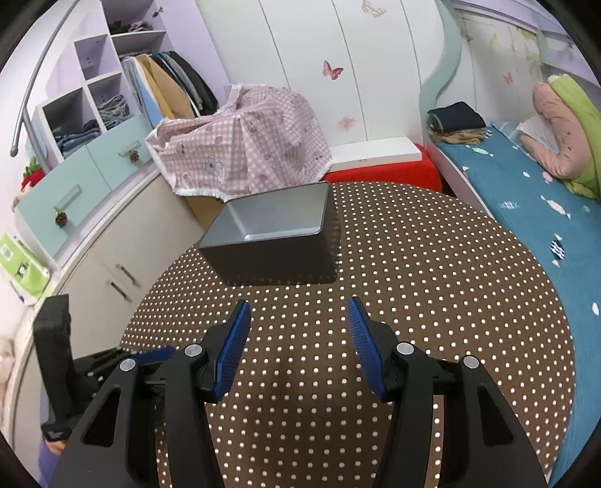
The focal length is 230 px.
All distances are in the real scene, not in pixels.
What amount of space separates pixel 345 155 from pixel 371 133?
0.30 meters

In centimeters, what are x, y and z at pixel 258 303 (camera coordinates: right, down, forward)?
(-4.1, 5.9, 25.0)

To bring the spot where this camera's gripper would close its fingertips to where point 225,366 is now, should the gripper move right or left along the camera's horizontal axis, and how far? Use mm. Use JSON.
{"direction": "left", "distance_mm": 26}

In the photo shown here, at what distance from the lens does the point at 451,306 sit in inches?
6.86

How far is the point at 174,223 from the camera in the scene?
3.046 feet

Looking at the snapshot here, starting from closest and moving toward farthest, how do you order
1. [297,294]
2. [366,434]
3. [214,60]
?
[366,434] < [297,294] < [214,60]

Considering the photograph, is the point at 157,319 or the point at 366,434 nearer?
the point at 366,434

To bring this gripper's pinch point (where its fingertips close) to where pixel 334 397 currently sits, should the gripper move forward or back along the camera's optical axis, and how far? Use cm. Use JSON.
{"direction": "forward", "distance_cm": 2.7}

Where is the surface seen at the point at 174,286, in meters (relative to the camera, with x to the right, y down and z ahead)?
(-0.188, 0.056, 0.321)

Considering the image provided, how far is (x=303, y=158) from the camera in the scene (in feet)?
3.59

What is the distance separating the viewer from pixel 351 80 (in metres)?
1.08

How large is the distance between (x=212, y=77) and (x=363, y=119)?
0.99 meters

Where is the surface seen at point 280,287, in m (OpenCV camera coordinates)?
(-0.018, 0.042, 0.259)

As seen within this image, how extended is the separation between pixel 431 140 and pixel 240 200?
4.322 feet

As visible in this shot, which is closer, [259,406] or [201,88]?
[259,406]

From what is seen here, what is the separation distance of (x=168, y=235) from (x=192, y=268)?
683 millimetres

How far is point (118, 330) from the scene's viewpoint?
1.979 feet

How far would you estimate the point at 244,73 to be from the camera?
3.646ft

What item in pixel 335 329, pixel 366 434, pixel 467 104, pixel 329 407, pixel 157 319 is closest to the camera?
pixel 366 434

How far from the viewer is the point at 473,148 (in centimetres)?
86.3

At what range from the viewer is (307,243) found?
0.21 m

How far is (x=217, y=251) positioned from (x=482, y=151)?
1296 mm

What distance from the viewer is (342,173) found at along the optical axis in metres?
1.17

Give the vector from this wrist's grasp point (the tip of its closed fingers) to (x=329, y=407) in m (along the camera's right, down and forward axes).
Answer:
(0.025, 0.087, 0.022)

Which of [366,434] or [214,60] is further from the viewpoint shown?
[214,60]

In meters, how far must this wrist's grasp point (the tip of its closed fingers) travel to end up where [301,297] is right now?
0.11

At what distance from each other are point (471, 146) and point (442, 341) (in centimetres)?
125.8
